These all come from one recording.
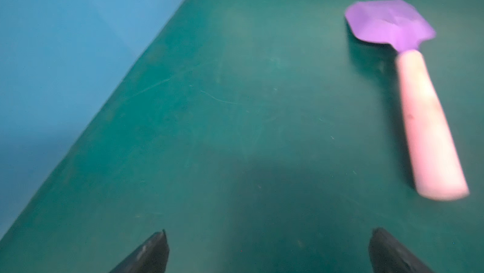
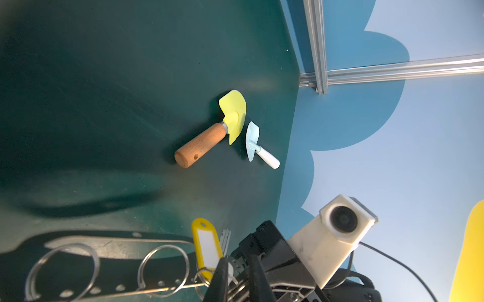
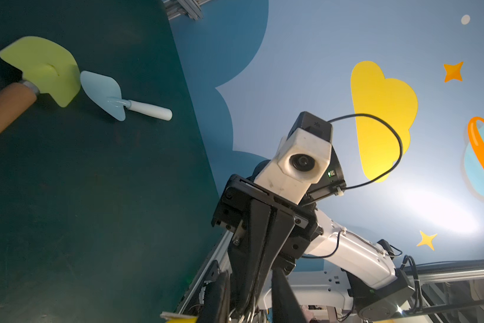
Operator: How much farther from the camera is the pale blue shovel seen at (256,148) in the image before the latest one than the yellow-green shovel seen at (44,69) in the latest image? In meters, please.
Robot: 0.123 meters
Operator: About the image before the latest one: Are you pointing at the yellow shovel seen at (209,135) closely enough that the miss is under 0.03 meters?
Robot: no
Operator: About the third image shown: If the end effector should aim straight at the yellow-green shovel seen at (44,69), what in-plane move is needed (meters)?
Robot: 0.251 meters left, 0.077 meters up
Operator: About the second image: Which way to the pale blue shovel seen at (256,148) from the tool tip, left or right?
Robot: right
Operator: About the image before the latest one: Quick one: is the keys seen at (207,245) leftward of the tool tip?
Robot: yes
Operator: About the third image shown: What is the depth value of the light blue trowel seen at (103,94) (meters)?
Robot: around 0.322 meters
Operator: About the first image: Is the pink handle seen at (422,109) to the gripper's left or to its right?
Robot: right
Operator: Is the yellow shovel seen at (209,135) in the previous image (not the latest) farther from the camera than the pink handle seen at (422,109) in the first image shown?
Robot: yes
